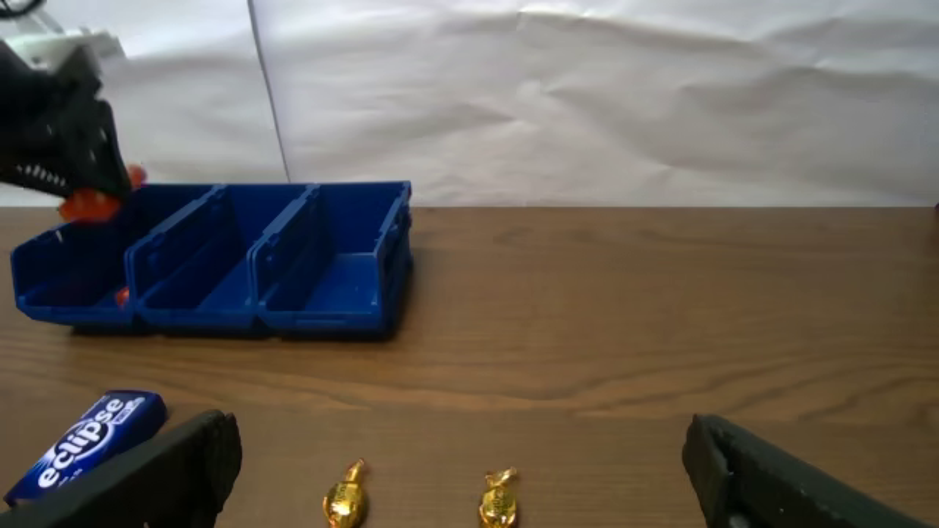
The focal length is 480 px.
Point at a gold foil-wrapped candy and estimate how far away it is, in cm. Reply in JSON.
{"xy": [344, 500], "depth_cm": 26.0}
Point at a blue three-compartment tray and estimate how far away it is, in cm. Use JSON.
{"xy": [266, 258], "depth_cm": 37.4}
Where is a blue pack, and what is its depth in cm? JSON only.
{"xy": [122, 420], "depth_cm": 29.4}
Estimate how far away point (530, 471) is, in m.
0.28
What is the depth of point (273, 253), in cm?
38.0
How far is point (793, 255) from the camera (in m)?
0.49
